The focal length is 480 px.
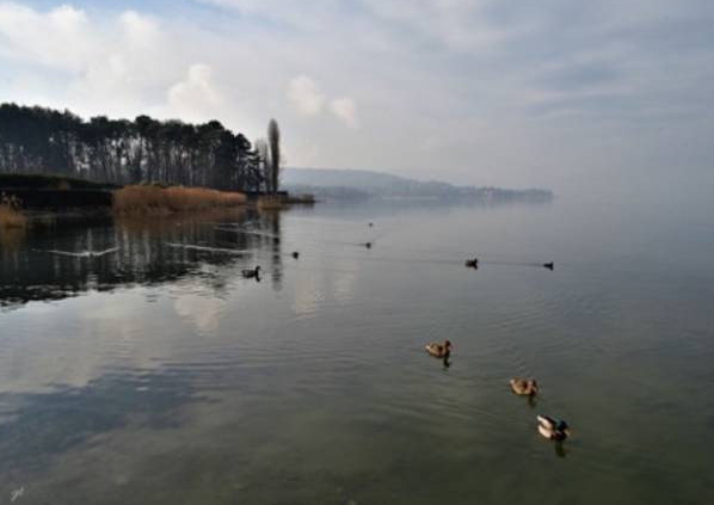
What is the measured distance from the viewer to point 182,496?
7772mm

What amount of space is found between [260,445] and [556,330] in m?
12.1

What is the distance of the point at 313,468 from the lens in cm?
863

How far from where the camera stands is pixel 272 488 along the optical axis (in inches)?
315

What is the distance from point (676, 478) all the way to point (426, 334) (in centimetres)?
835

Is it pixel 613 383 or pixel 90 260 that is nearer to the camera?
pixel 613 383

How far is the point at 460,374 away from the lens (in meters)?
12.8

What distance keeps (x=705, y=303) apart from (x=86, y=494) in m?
24.7

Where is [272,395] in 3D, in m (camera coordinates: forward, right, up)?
(11.33, -2.00, -3.41)

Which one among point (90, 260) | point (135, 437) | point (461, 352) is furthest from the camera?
point (90, 260)

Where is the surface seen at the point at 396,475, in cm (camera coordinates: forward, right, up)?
(851, 71, -399)

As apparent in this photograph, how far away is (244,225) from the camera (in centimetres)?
5471

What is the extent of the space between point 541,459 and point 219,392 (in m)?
7.26

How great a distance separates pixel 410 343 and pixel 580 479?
7.26m

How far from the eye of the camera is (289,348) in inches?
575

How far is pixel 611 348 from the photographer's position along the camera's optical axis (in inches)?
611

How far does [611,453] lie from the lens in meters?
9.45

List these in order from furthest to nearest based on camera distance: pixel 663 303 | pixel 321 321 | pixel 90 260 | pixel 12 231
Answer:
1. pixel 12 231
2. pixel 90 260
3. pixel 663 303
4. pixel 321 321

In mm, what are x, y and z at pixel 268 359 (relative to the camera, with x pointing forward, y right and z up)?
(13627, -2546, -3078)

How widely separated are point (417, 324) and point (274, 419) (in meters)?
8.36

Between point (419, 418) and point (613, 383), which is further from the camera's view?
point (613, 383)

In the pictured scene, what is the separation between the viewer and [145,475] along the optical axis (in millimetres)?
8224

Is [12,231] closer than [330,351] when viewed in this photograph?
No
